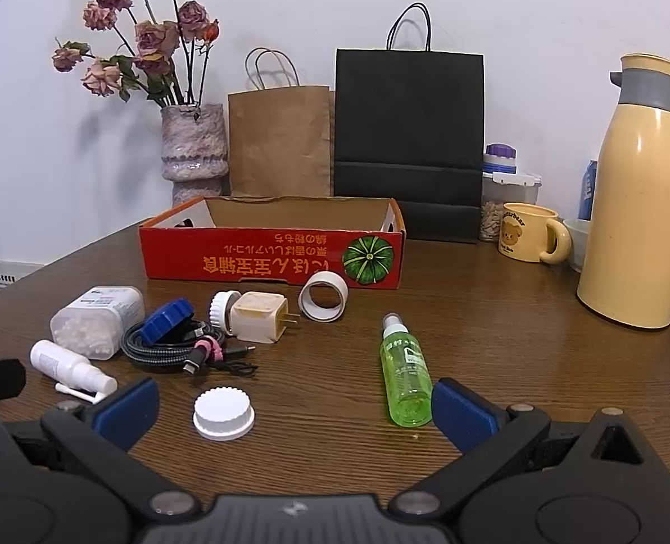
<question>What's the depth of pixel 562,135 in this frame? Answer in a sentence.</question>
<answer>The camera is 71.9cm from pixel 562,135.</answer>
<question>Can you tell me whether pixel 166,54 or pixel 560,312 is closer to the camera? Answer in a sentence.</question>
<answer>That would be pixel 560,312.</answer>
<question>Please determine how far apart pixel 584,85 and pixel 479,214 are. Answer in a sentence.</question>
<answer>It's about 38.1cm.</answer>
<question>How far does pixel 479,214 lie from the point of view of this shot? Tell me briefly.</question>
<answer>Roughly 68.6cm.</answer>
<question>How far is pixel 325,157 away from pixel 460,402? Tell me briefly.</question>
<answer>Best guess: 68.4cm.</answer>
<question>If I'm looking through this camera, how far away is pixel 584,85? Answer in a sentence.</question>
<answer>That's 67.1cm.</answer>
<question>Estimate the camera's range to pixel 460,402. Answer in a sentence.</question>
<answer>That's 11.3cm.</answer>
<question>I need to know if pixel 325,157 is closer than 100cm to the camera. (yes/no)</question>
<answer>Yes.</answer>
